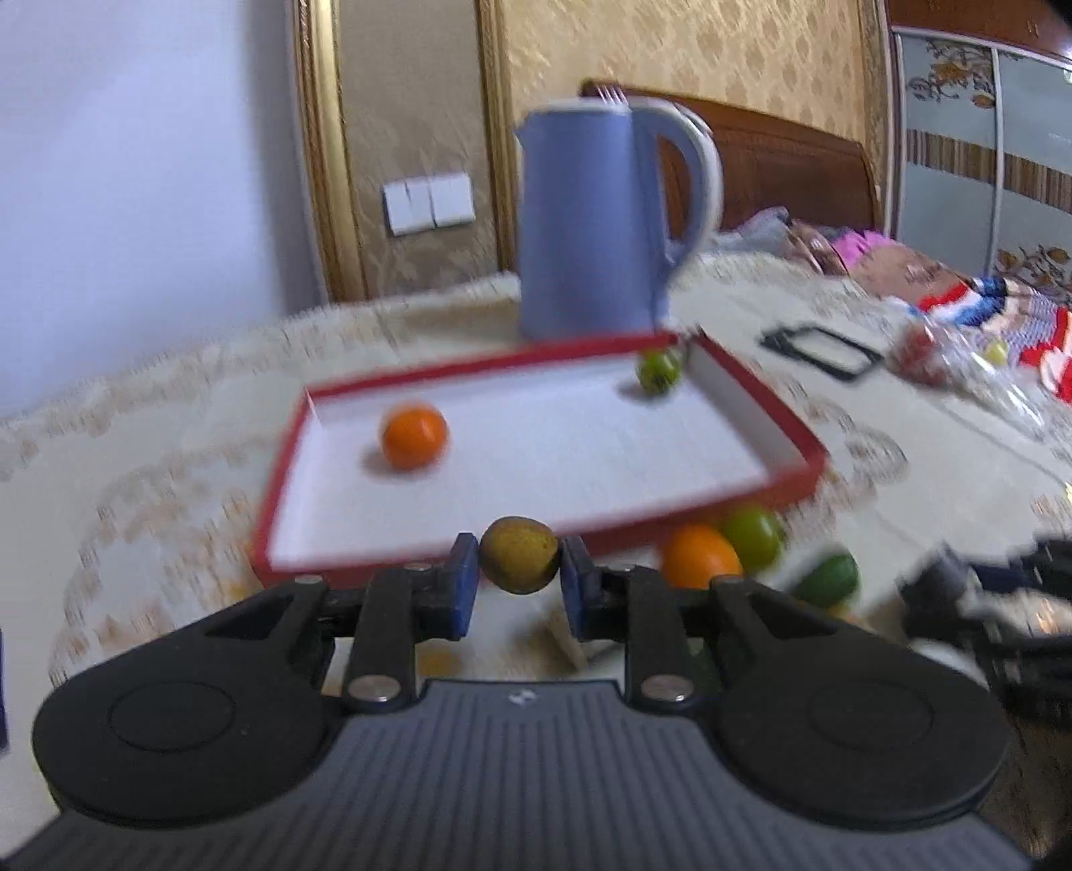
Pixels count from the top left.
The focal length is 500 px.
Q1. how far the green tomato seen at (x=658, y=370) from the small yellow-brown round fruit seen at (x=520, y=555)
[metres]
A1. 0.257 meters

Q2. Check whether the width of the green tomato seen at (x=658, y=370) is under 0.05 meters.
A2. yep

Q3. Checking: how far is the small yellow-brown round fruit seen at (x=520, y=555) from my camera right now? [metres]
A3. 0.134 meters

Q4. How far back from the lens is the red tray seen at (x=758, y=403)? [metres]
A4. 0.321 meters

